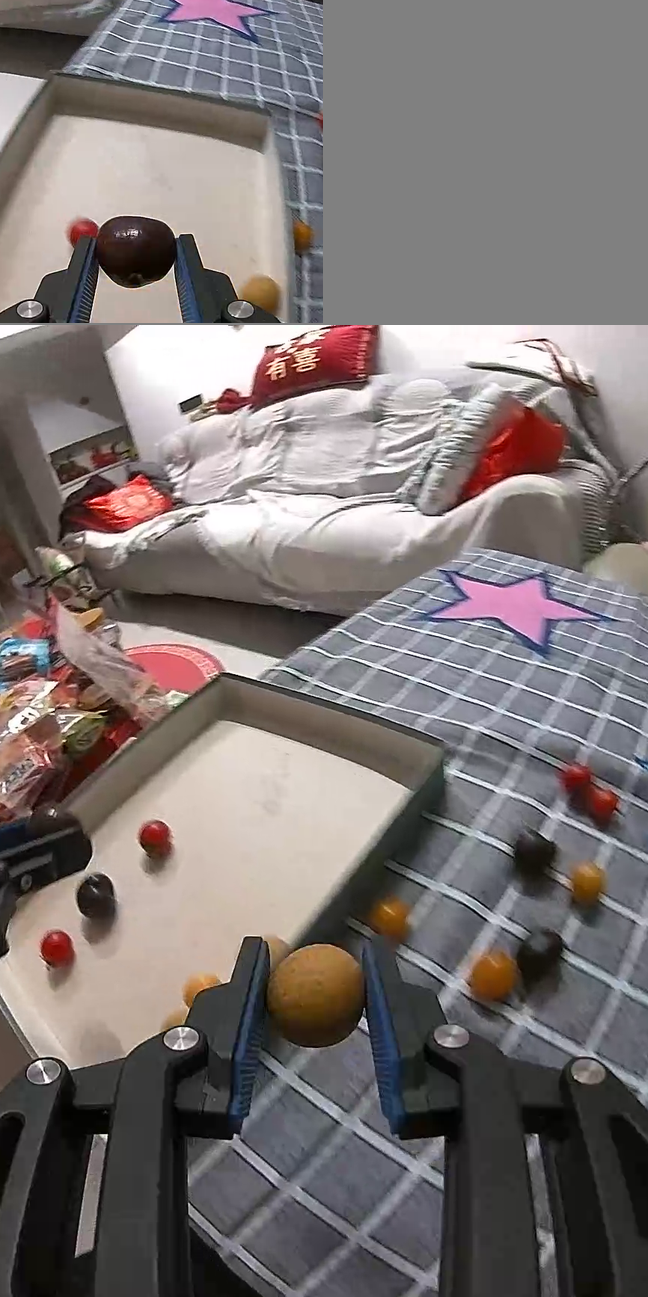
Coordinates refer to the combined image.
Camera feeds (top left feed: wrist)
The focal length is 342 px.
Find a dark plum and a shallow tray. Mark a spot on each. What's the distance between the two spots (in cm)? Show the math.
Dark plum: at (134, 250), depth ≈ 10.5 cm
Shallow tray: at (266, 134), depth ≈ 28.8 cm
Difference in the image plane ≈ 12.6 cm
Depth difference = 28.8 - 10.5 = 18.3 cm
Distance = sqrt(difference in the image plane^2 + depth difference^2) = sqrt(12.6^2 + 18.3^2) = 22.2 cm
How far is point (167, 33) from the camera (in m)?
0.429
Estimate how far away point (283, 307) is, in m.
0.174
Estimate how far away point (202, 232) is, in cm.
23.4
